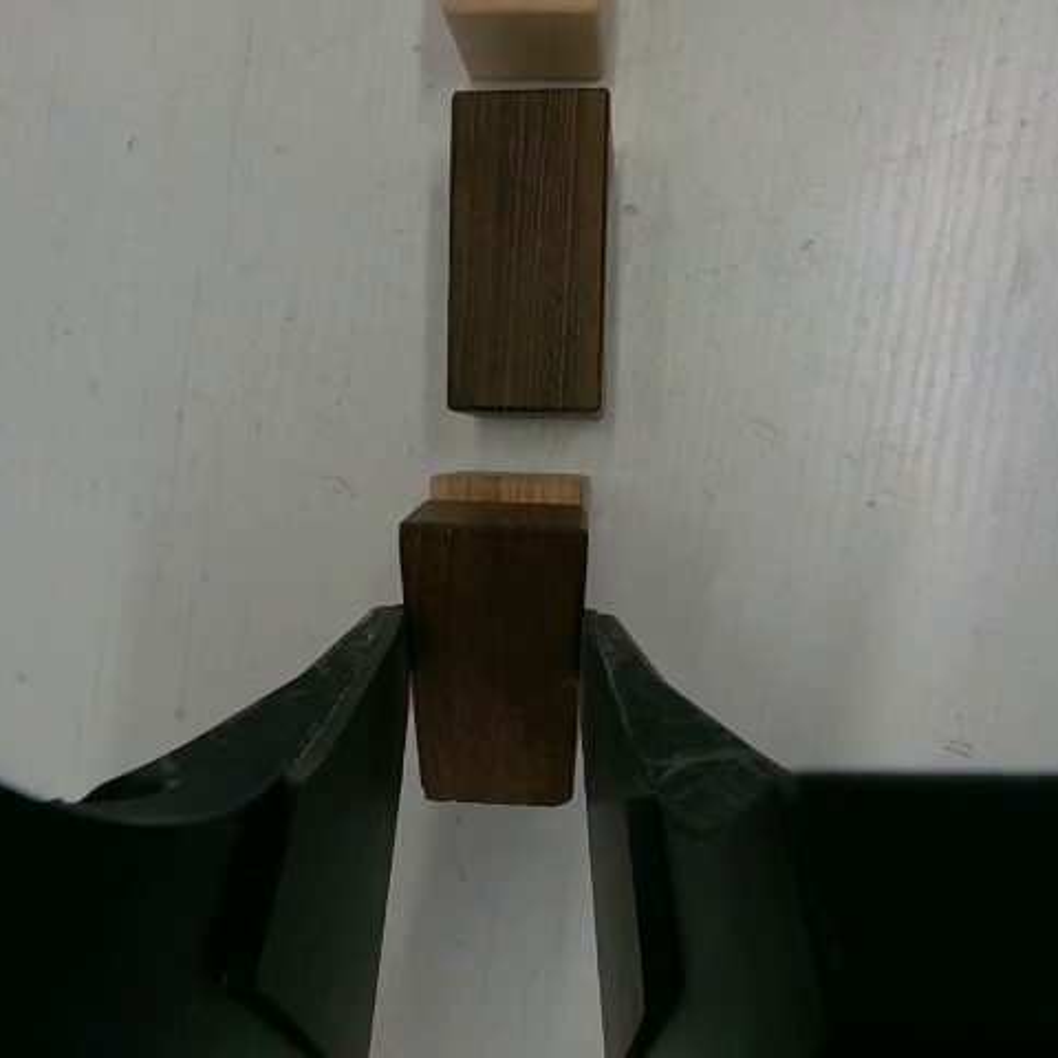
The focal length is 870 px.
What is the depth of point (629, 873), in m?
0.080
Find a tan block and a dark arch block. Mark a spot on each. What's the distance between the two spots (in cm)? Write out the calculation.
Tan block: at (512, 488), depth ≈ 16.2 cm
Dark arch block: at (527, 247), depth ≈ 16.2 cm
Gap across the image ≈ 4.5 cm
Depth gap = 16.2 - 16.2 = 0.0 cm
Distance = √(gap across the image² + depth gap²) = √(4.5² + 0.0²) = 4.5 cm
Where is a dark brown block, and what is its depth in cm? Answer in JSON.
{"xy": [494, 664], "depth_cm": 14.9}
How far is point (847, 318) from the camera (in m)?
0.185
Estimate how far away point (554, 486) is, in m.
0.162
